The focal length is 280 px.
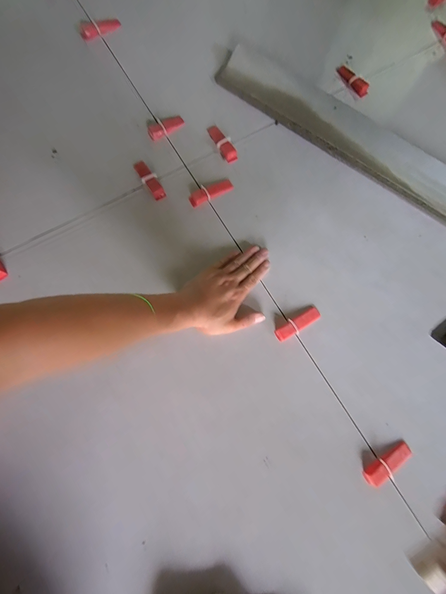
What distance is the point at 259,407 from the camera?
456 mm

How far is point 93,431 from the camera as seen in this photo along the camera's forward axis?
0.432 meters

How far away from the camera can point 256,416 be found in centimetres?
45.1

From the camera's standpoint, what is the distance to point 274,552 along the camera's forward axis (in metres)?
0.402

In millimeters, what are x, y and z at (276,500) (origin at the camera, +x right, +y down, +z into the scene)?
(81, 310, 422)

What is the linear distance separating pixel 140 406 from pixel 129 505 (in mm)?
137

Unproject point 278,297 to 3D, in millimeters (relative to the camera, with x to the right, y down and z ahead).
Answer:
(97, 0, 482)

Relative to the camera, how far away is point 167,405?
0.462 meters

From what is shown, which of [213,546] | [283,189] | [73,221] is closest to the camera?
[213,546]

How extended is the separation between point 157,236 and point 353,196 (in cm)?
37.9

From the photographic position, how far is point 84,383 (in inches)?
17.03

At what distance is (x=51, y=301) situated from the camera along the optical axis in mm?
264

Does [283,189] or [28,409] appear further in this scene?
[283,189]

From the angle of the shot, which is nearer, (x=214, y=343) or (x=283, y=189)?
(x=214, y=343)

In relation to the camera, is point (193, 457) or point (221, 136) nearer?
point (193, 457)

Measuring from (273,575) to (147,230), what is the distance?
58.5 cm

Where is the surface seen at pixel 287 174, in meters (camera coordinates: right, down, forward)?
(0.128, -0.245, 0.552)

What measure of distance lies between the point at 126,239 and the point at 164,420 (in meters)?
0.336

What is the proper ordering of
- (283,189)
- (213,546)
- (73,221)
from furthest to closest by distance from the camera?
(283,189) > (73,221) > (213,546)

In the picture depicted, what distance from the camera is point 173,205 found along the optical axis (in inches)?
20.87

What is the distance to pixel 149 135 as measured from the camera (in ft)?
1.744

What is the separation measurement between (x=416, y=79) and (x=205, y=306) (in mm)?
958

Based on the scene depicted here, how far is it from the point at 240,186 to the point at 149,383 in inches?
15.93
